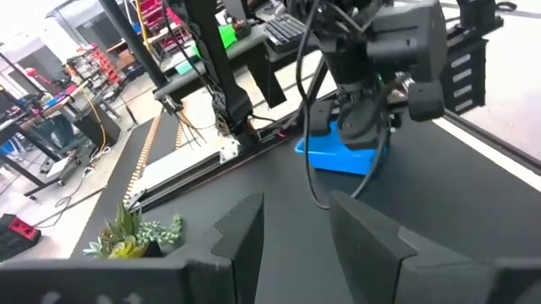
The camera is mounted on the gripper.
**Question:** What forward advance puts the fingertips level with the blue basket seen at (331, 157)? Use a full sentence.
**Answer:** The remaining forward travel before the fingers are even with the blue basket seen at (331, 157) is 34.9 centimetres.

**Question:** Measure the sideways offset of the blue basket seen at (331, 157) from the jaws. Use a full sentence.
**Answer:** Centering the tool tip on the blue basket seen at (331, 157) calls for a sideways translation of 9.1 centimetres right.

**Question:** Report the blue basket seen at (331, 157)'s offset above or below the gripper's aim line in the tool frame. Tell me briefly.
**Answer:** Go 11.2 centimetres down.

